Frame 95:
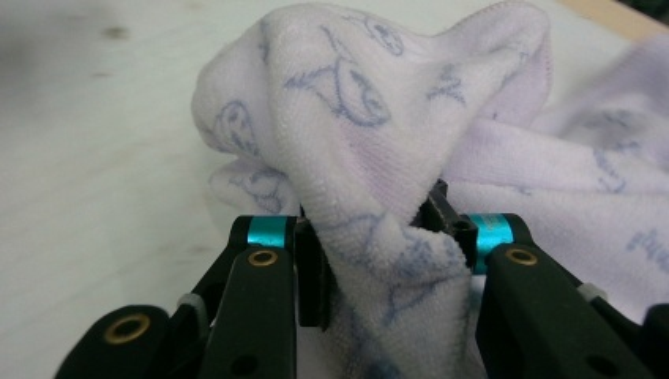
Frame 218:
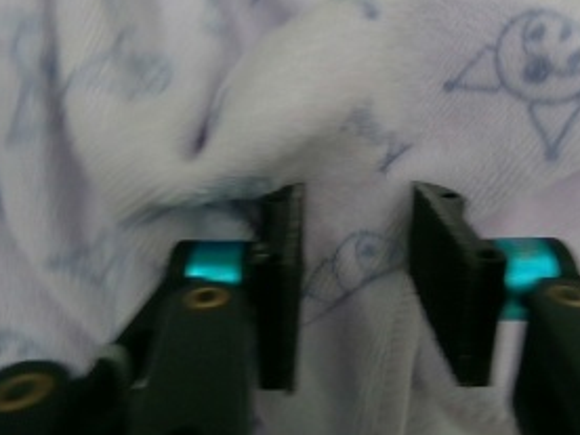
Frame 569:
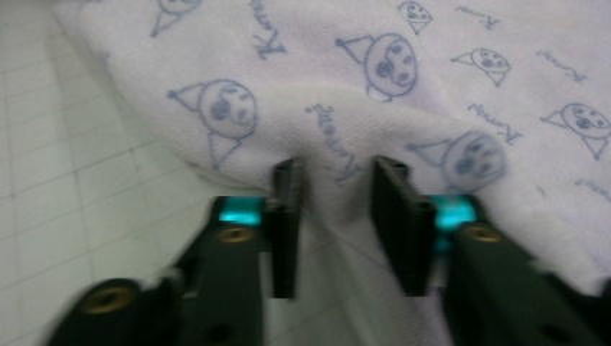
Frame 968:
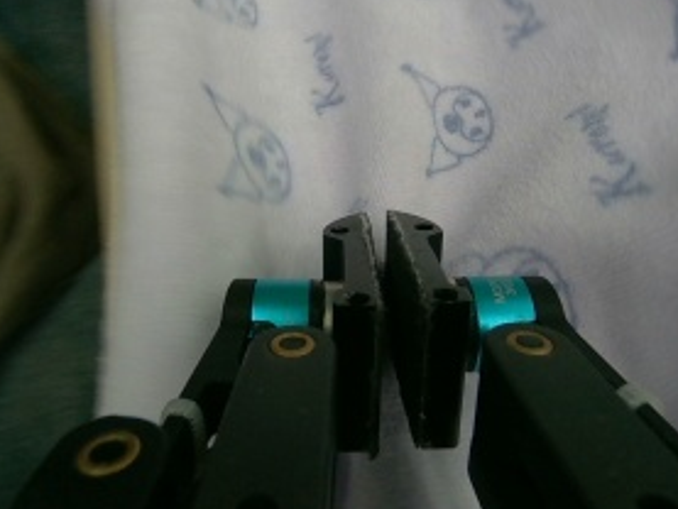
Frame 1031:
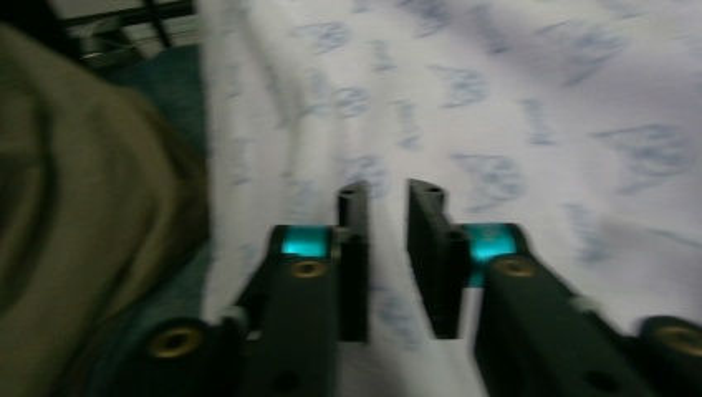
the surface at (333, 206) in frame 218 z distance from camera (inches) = 5
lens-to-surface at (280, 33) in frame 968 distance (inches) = 6
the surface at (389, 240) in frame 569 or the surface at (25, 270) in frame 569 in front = surface at (389, 240) in frame 569
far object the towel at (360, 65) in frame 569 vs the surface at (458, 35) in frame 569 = surface at (458, 35) in frame 569
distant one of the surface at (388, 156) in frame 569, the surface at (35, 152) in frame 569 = surface at (35, 152) in frame 569
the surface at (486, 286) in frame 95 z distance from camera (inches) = 3
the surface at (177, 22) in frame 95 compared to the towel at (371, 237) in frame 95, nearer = towel at (371, 237) in frame 95
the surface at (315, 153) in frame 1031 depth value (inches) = 6
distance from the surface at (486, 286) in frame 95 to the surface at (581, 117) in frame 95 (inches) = 8
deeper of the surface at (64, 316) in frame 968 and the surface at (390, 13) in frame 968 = surface at (64, 316) in frame 968
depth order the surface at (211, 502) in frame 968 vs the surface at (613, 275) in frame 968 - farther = surface at (613, 275) in frame 968
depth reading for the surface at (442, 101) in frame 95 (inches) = 4
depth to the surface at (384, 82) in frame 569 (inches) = 5
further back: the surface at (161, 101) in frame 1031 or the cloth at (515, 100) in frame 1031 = surface at (161, 101) in frame 1031
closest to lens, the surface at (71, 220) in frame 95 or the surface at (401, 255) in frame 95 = surface at (401, 255) in frame 95
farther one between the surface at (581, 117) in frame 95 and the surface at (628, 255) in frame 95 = surface at (581, 117) in frame 95
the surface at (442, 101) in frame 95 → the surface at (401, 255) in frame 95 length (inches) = 2
